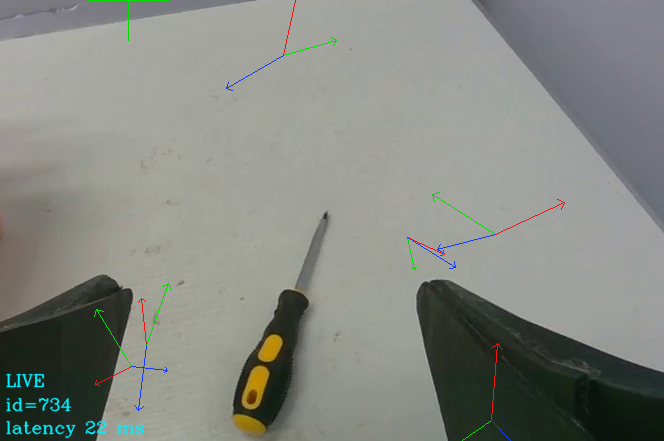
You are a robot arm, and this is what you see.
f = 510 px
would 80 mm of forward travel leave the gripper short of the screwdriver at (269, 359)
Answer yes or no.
No.
